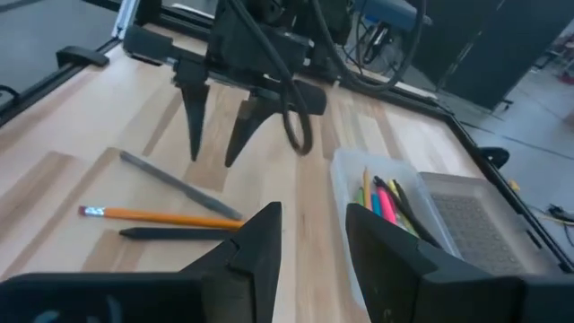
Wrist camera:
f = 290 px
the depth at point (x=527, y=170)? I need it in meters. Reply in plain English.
Relative to the camera, point (x=527, y=170) sits at a depth of 2.798m.
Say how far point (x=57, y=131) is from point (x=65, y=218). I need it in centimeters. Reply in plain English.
As the crow flies, point (x=57, y=131) to point (x=65, y=218) is 12.0cm.
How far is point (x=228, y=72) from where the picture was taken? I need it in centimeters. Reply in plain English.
Looking through the camera, point (x=228, y=72) is about 25.9cm away.
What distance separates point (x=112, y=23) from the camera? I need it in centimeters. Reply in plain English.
Along the camera's viewing axis, point (x=112, y=23) is 53.5cm out.
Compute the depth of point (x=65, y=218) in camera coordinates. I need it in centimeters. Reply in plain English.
In this image, the depth of point (x=65, y=218) is roughly 24.6cm.
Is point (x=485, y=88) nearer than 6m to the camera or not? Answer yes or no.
Yes
